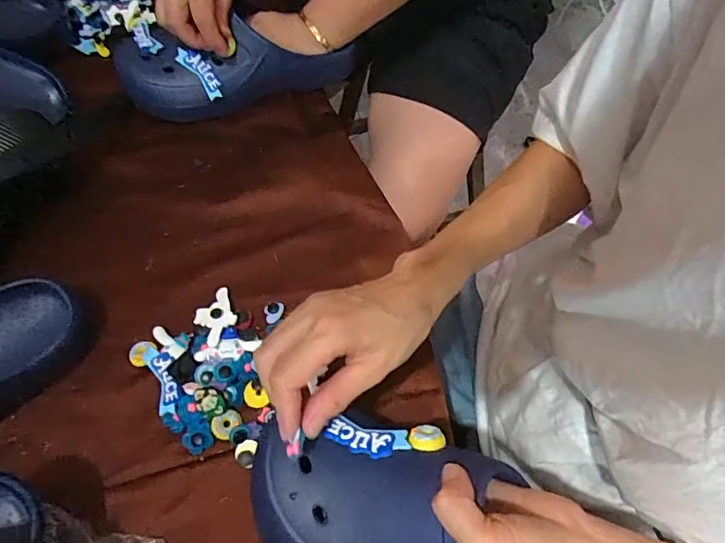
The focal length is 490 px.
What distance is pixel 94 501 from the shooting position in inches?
15.26

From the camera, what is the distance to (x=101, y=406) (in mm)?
424

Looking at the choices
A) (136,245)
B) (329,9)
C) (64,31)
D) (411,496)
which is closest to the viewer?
(411,496)

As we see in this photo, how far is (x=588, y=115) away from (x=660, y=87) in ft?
0.185

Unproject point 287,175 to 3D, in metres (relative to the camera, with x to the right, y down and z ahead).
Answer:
(-0.080, -0.103, 0.527)

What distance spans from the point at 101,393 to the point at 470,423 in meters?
0.359

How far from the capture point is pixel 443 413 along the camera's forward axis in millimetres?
431

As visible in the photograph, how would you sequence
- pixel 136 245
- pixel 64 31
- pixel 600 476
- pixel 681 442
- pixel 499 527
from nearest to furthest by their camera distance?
pixel 681 442
pixel 499 527
pixel 600 476
pixel 136 245
pixel 64 31

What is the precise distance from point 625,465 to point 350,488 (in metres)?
0.165

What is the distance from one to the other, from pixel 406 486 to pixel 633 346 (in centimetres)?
15.9

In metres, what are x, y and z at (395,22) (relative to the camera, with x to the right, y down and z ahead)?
(0.039, -0.294, 0.580)

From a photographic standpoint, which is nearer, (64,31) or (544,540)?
(544,540)

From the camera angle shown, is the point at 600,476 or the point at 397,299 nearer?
the point at 397,299

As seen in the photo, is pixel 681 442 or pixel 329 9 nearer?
pixel 681 442

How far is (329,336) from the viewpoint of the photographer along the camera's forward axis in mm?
290

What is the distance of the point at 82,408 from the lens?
0.422 m

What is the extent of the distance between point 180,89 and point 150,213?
14.8 centimetres

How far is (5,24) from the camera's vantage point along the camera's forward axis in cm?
61.5

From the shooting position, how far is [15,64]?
0.545m

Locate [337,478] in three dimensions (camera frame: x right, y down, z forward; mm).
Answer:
(-16, 135, 319)

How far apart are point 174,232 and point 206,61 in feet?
0.642

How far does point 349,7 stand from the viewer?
0.545 meters

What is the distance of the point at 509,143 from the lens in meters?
1.430
